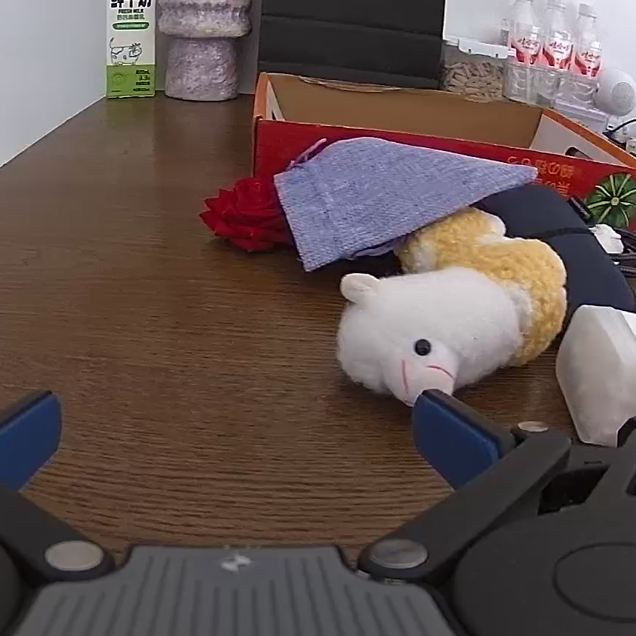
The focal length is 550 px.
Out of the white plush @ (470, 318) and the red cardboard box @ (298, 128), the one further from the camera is the red cardboard box.
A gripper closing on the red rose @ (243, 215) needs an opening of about 5 cm.
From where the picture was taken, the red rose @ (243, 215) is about 34 cm away.
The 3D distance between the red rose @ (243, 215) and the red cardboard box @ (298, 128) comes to 8 cm.
